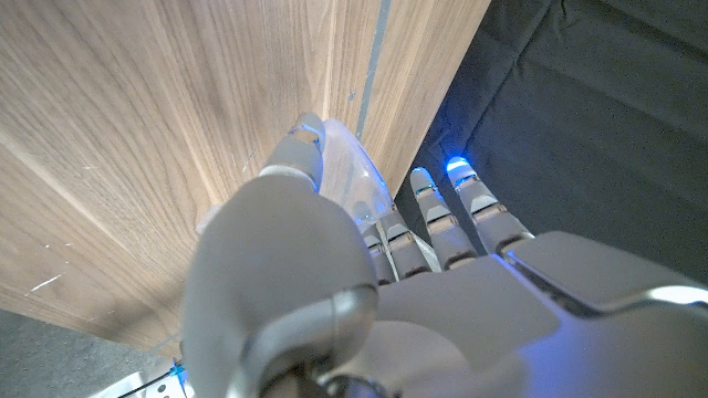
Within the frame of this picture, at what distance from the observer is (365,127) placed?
0.449 meters

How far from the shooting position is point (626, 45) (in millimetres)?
403

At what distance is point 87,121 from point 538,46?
0.672 metres

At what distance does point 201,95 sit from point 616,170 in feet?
2.348

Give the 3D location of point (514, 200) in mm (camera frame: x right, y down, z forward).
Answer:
(430, -26, 659)

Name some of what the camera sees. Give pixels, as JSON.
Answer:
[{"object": "cup", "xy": [349, 181]}]

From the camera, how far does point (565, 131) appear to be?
0.511 metres

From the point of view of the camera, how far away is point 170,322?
0.472m

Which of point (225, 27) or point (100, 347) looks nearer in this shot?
point (225, 27)

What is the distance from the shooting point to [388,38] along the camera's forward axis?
1.106ft

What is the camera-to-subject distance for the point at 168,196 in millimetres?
285

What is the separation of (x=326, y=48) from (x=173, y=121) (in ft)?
0.585

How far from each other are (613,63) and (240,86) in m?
0.598

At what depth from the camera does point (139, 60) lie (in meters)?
0.189

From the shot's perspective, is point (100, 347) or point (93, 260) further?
point (100, 347)

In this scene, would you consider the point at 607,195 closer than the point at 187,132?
No

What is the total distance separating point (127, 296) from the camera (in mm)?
352

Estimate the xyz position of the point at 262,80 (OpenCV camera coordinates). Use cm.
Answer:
(-9.9, -12.9, 26.3)
